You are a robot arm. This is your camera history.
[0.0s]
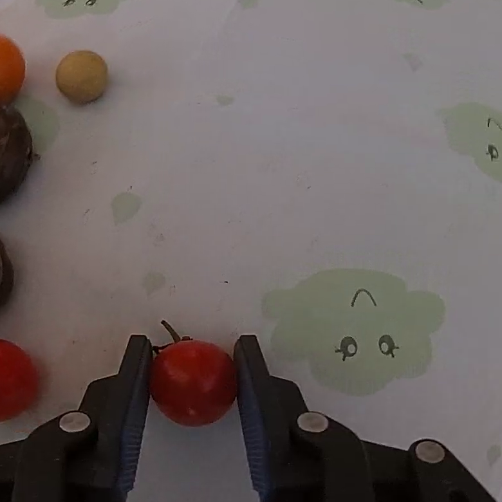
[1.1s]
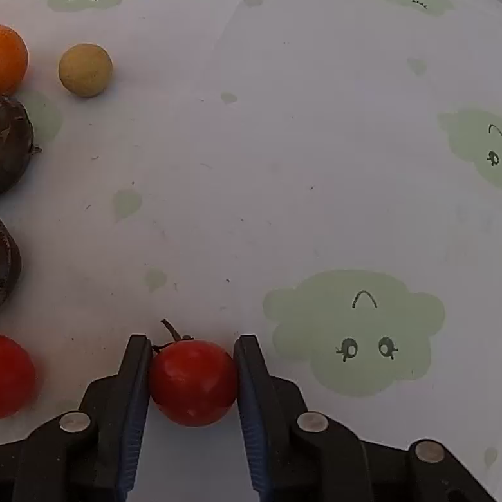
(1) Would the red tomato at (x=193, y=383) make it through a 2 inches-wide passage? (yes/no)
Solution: yes
